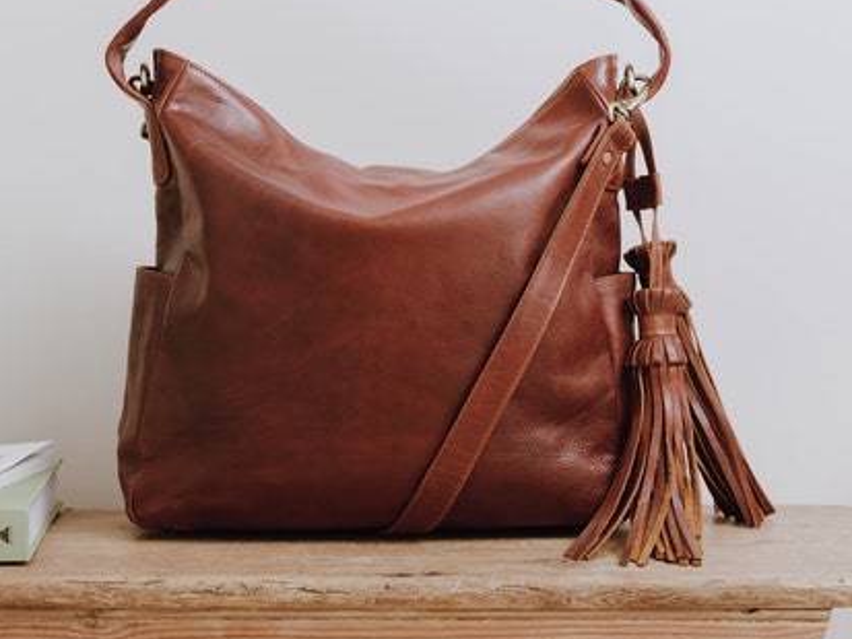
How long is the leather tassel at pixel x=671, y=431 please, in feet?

0.7

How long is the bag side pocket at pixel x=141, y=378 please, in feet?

0.5

